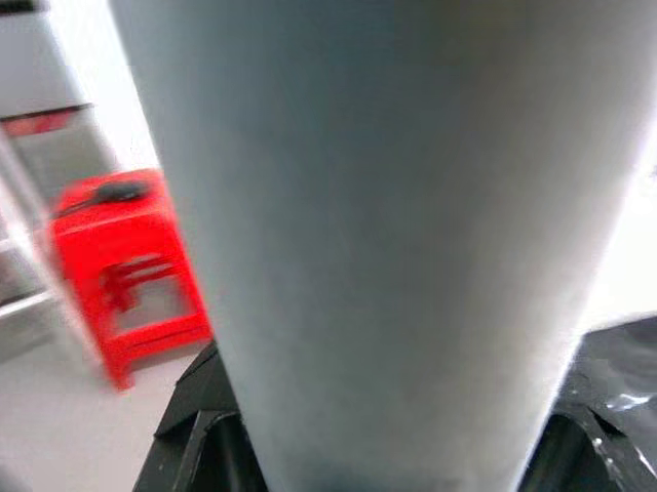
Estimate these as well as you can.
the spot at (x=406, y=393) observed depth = 0.05 m.
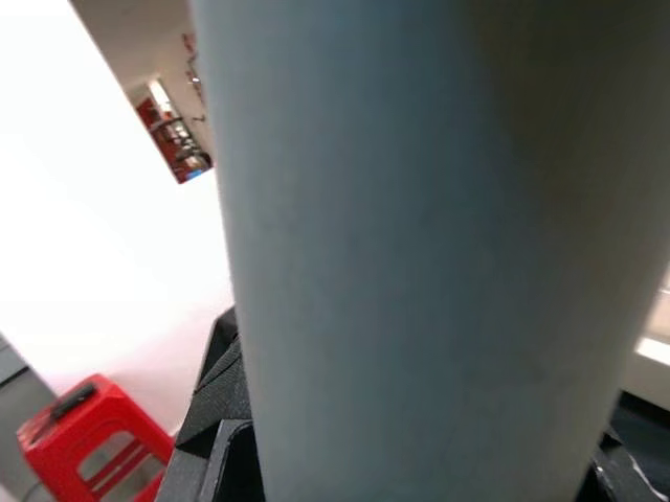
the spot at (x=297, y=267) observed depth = 0.05 m.
